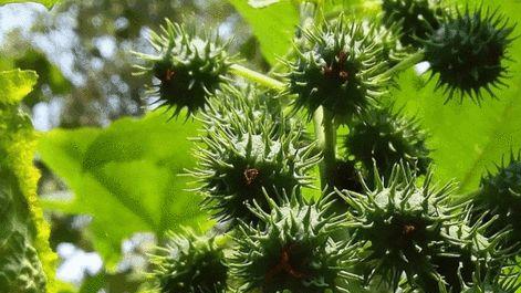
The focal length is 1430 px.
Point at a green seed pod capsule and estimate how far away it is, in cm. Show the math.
Pixel: (249, 156)
Edges: (223, 220), (271, 101)
Span in the image = sqrt((271 - 223)^2 + (220 - 101)^2) = 128 px
Physical span ≈ 2.8 cm
Depth = focal length * physical span / span in the image = 1430 * 2.8 / 128 = 31.3 cm
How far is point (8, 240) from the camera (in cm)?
32.1
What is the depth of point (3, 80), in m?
0.318
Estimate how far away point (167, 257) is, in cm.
33.8
